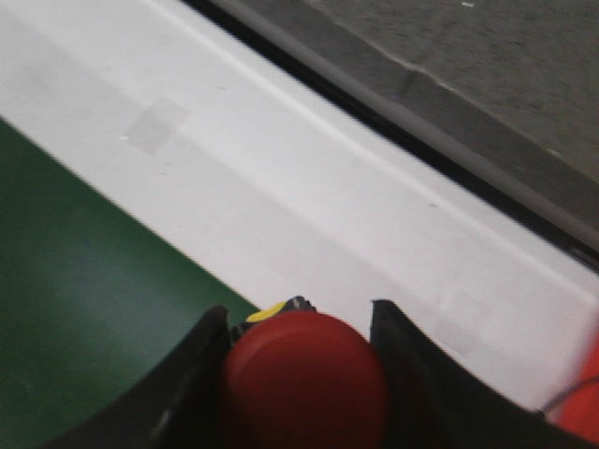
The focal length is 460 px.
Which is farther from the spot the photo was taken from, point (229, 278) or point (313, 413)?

Point (229, 278)

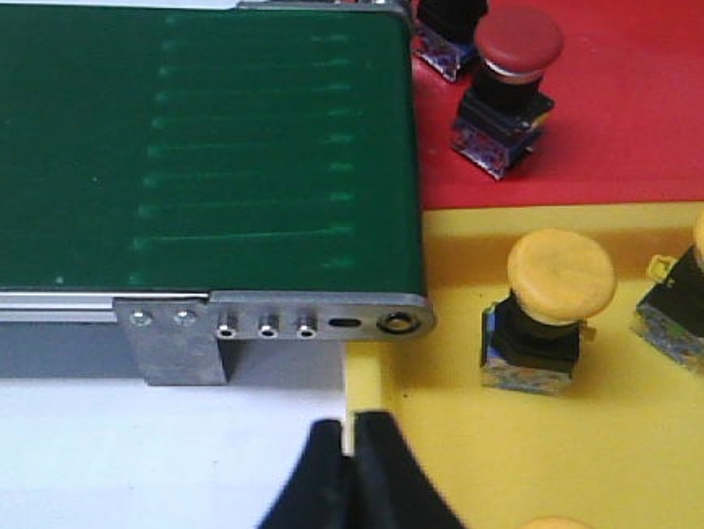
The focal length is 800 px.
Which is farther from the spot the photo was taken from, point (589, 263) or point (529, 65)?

Point (529, 65)

